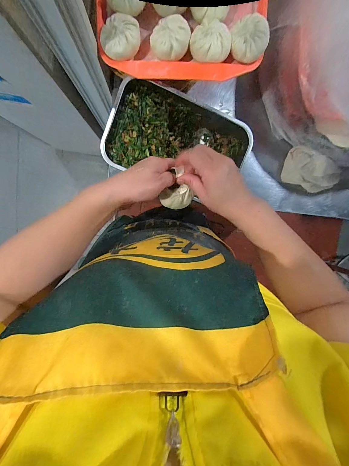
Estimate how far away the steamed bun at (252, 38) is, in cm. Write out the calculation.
Edge pixels: (249, 14), (249, 64)
True span: about 8.5 cm
Span in the image = 64 - 14 = 50 px
Focal length: about 220 px
Depth = focal length * true span / span in the image = 220 * 8.5 / 50 = 37.4 cm
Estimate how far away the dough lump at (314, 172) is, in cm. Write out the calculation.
Edge pixels: (284, 160), (338, 182)
True span: about 15.0 cm
Span in the image = sqrt((338 - 284)^2 + (182 - 160)^2) = 58 px
Depth = focal length * true span / span in the image = 220 * 15.0 / 58 = 56.9 cm
